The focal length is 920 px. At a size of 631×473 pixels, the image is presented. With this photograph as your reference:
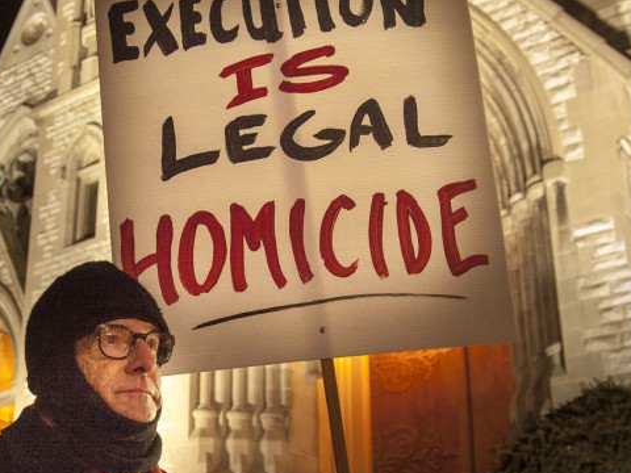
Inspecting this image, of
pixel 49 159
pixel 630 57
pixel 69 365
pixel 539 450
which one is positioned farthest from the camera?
pixel 49 159

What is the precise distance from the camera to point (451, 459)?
427 inches

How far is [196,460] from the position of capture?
32.3ft

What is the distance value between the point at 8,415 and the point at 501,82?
9858mm

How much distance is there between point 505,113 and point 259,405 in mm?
4216

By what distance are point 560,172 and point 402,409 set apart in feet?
12.2

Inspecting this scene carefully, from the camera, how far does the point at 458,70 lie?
2.86 m

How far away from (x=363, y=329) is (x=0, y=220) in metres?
13.9

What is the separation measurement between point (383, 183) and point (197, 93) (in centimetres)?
61

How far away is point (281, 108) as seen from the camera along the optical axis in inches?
109

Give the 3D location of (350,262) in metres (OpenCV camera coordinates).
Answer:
(0.10, 0.07, 2.65)

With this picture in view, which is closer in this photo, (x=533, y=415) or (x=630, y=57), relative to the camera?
(x=533, y=415)

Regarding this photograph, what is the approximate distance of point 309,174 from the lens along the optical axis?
8.97 ft

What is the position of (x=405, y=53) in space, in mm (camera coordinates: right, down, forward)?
(280, -573, 2958)

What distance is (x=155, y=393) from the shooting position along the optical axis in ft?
5.92

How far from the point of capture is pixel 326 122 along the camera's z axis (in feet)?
9.19

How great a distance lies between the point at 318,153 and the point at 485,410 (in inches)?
334

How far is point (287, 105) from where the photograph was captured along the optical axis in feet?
9.15

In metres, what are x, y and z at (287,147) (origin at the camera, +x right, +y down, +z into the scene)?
(-0.09, -0.26, 2.76)

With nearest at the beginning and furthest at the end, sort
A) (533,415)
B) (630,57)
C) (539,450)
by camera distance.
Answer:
1. (539,450)
2. (533,415)
3. (630,57)

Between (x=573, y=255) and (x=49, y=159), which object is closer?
(x=573, y=255)

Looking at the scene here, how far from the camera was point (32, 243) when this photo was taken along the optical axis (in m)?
13.6

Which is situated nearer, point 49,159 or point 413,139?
point 413,139
